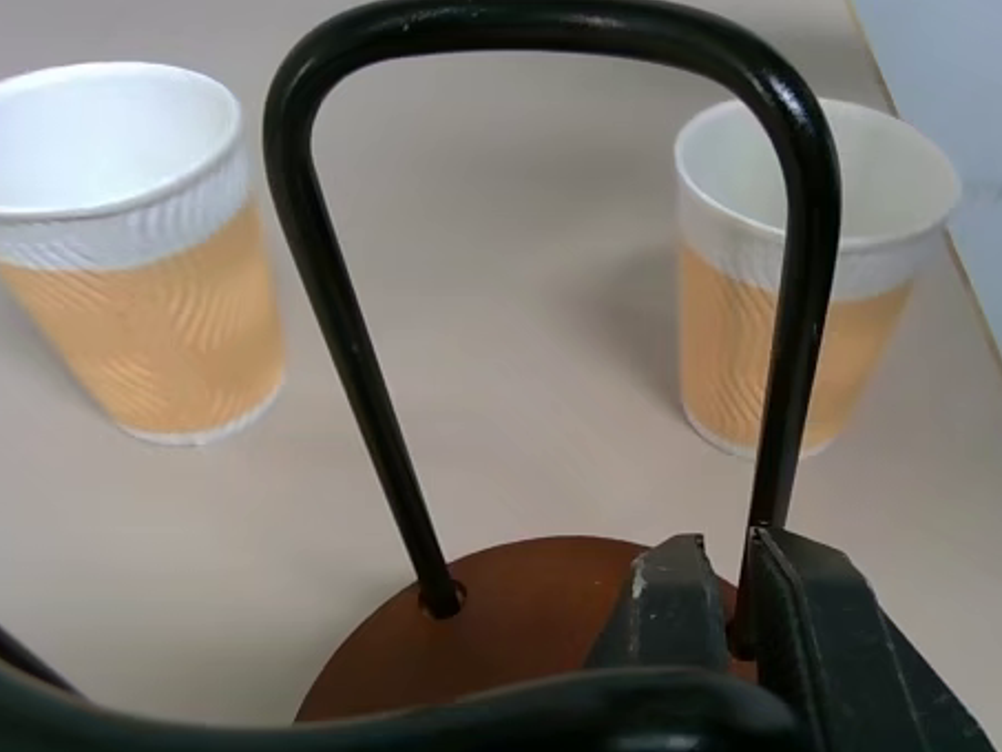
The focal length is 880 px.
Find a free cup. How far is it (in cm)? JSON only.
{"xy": [96, 180], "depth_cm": 23.4}
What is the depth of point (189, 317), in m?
0.225
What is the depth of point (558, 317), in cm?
30.7
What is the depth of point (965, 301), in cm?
32.5
